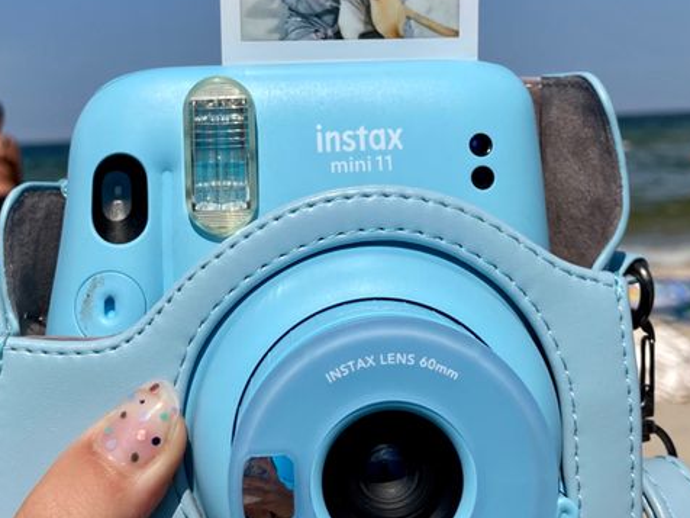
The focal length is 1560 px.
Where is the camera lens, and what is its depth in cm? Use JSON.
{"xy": [392, 481], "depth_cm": 26.1}
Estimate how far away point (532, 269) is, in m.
0.270
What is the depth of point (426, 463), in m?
0.260
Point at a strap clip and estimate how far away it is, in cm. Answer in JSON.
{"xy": [647, 351], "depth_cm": 31.5}
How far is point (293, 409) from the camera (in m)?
0.243
